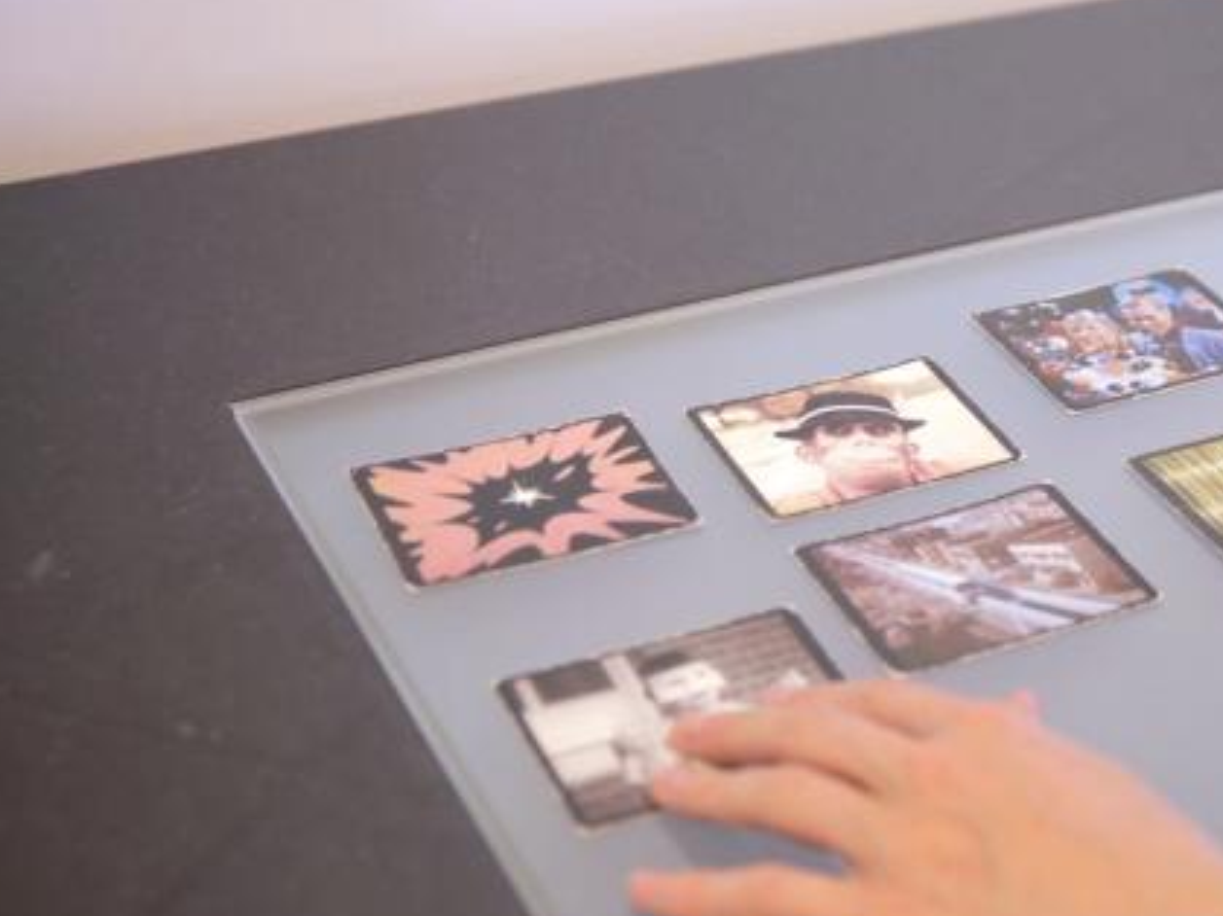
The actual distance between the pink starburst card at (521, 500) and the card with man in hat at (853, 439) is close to 110 mm.
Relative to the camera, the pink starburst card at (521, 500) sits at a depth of 1005 mm.
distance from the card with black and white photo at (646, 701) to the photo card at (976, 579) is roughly 115 mm
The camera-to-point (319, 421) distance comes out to 1032 mm.
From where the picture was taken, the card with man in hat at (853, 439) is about 1047 mm away.
